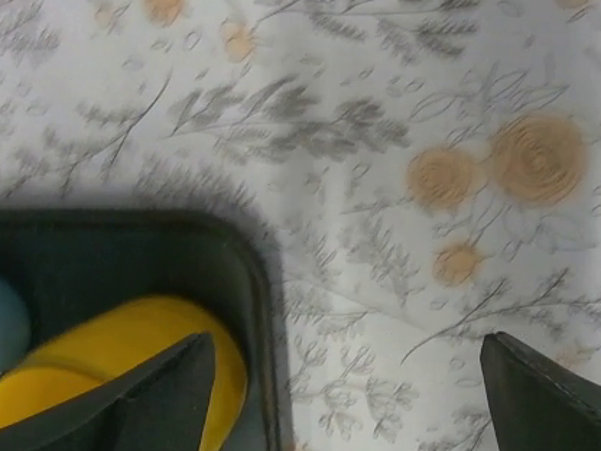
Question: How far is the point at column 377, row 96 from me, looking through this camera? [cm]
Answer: approx. 24.3 centimetres

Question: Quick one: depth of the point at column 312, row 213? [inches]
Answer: approx. 10.3 inches

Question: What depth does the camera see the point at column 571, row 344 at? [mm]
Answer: approx. 242 millimetres

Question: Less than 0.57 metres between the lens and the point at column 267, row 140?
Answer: yes

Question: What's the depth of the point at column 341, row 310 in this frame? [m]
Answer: approx. 0.268 metres

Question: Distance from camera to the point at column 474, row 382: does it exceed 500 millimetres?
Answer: no

